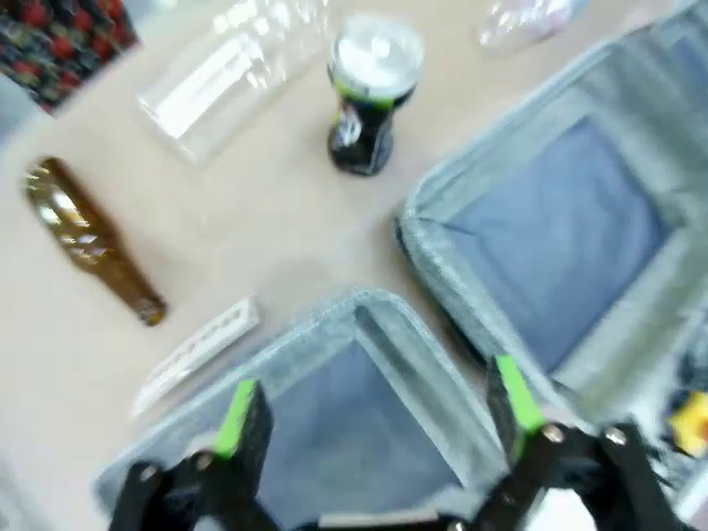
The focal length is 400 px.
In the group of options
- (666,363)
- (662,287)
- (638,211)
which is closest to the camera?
(666,363)

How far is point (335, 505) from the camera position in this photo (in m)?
0.305

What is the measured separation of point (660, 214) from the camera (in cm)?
34.0

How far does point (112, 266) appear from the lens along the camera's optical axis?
278mm

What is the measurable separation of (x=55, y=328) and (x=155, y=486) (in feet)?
1.061

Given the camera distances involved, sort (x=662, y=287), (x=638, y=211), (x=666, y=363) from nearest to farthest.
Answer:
(x=666, y=363), (x=662, y=287), (x=638, y=211)

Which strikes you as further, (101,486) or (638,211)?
(638,211)

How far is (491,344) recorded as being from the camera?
0.814ft

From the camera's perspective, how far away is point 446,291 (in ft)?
0.840

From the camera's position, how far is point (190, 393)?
310 mm

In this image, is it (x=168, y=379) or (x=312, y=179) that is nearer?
(x=168, y=379)

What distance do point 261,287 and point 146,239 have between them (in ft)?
0.372

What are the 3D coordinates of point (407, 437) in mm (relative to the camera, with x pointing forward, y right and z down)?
(316, 45, 139)

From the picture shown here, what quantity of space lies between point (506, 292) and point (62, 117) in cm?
47.2

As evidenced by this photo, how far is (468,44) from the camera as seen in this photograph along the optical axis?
35.5cm

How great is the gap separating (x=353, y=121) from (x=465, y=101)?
15.1cm

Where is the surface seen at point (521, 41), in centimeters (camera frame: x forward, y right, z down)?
(36.0, 18.2, -25.0)

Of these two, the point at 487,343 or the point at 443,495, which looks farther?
the point at 443,495

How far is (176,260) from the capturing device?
0.320 metres

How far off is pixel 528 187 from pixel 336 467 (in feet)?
0.975

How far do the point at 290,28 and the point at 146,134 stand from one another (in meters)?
0.174

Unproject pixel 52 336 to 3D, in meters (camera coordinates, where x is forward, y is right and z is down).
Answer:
(0.304, -0.287, 0.062)

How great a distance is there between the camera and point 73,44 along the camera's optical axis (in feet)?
1.900
